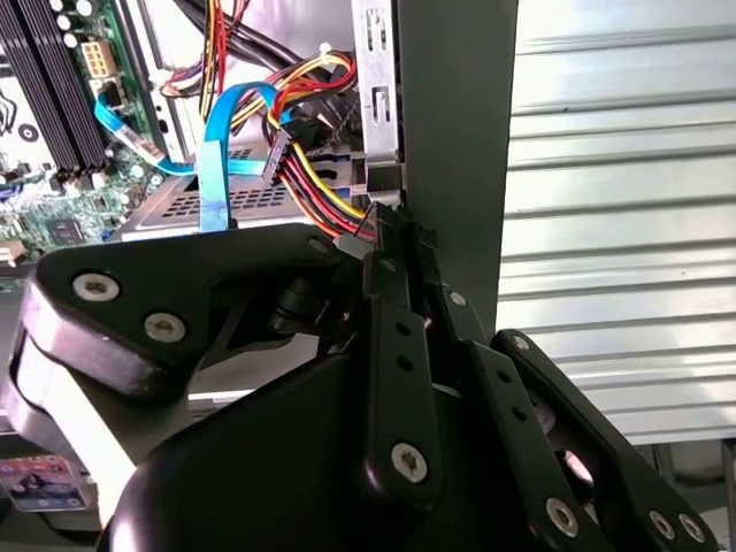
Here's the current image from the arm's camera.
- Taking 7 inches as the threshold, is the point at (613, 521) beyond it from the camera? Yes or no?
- no
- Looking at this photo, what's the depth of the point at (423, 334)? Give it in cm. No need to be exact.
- It's 10 centimetres away.
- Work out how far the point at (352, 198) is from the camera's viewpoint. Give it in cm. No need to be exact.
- Looks like 22 centimetres.
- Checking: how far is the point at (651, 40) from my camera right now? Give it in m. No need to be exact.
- Close to 0.30 metres.
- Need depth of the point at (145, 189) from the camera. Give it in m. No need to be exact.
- 0.32 metres.
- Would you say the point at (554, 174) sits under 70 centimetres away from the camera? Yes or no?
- yes
